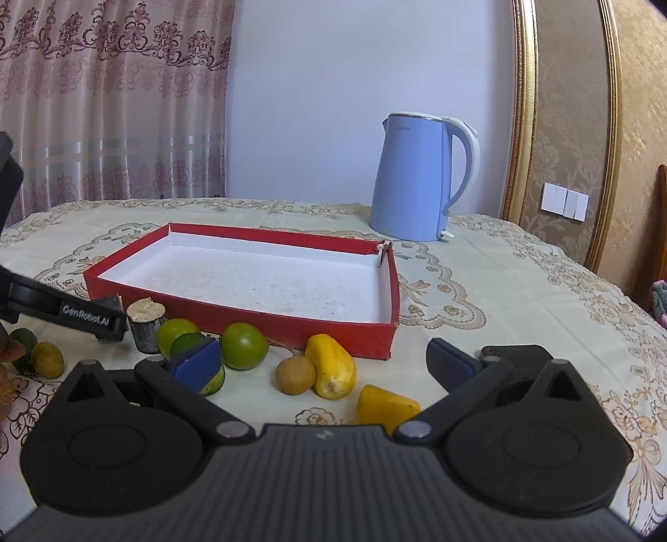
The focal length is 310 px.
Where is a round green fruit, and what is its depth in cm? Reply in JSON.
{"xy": [244, 345], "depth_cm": 20.8}
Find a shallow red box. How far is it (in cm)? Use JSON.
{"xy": [297, 287], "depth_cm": 34.0}
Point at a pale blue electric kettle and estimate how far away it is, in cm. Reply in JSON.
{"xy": [413, 202], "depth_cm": 52.1}
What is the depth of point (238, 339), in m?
0.209
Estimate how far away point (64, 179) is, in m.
0.748
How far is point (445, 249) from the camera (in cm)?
51.0
